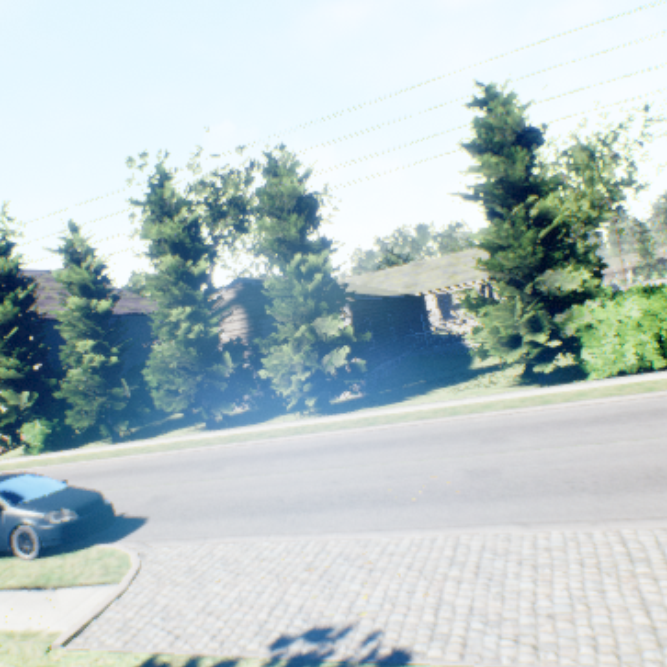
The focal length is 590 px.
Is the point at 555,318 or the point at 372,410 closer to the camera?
the point at 555,318

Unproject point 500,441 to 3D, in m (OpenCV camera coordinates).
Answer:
(3.96, 2.63, 14.39)

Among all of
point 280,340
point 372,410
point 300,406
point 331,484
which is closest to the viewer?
point 331,484

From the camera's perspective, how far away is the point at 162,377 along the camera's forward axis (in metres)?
24.1

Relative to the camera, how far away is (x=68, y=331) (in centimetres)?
2696

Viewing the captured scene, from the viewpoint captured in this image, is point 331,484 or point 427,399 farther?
point 427,399

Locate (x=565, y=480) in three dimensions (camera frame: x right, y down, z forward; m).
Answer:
(4.07, 2.63, 10.72)

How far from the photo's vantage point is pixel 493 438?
48.8ft

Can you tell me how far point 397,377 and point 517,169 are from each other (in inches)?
540

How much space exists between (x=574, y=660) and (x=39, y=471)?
74.9 ft

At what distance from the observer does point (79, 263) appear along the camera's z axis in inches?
1097

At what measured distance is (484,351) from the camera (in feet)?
75.1

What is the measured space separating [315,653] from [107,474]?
49.7 feet

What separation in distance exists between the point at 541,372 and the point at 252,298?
13970 millimetres

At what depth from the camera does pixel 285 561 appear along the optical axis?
29.7 ft

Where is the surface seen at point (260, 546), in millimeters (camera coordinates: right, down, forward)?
(-1275, 3662, 9921)

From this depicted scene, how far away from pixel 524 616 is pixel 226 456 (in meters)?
13.7

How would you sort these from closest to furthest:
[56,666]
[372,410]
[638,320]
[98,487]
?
1. [56,666]
2. [98,487]
3. [638,320]
4. [372,410]

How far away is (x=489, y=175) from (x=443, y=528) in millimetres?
14778

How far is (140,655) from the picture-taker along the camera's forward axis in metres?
6.98

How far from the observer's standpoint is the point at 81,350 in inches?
1068

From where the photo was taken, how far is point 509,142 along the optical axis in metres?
21.4

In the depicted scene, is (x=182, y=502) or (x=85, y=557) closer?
(x=85, y=557)
